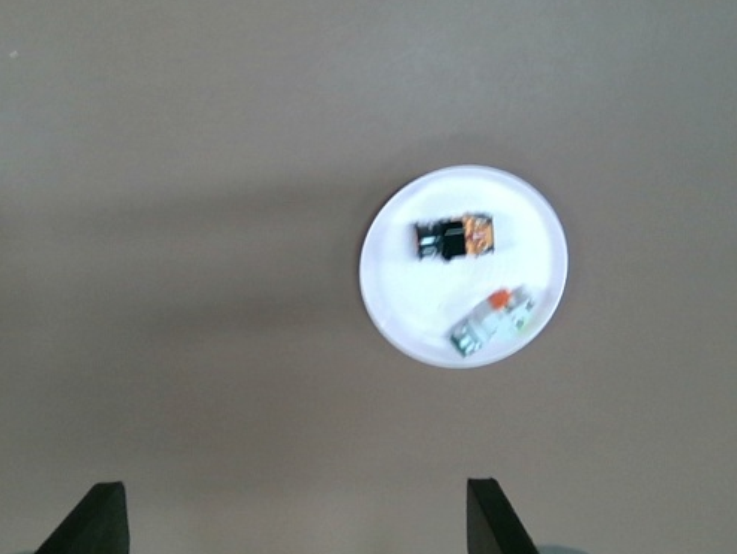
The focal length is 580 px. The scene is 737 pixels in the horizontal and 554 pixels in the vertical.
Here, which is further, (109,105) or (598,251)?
(598,251)

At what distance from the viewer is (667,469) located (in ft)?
1.964

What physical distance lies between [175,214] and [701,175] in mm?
473

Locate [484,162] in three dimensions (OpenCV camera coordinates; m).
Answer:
(0.102, -0.102, 0.518)

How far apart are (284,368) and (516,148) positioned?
0.981 ft

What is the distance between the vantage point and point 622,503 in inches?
23.99

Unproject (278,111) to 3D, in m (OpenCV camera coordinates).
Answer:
(-0.080, -0.146, 0.505)

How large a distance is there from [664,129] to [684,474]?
345 millimetres

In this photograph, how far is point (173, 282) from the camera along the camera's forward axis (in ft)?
1.786

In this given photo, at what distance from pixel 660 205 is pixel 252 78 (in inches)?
14.88

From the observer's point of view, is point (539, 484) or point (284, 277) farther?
point (539, 484)

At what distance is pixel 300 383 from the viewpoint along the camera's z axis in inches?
22.52

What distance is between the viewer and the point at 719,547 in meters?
0.623

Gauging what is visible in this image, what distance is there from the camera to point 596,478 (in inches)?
23.67

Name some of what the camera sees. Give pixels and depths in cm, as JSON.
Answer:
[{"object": "switch", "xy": [458, 238], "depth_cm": 51.4}]

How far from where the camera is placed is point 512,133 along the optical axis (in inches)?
20.16

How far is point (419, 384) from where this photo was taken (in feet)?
1.880

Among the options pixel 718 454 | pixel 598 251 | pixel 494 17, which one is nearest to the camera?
pixel 494 17
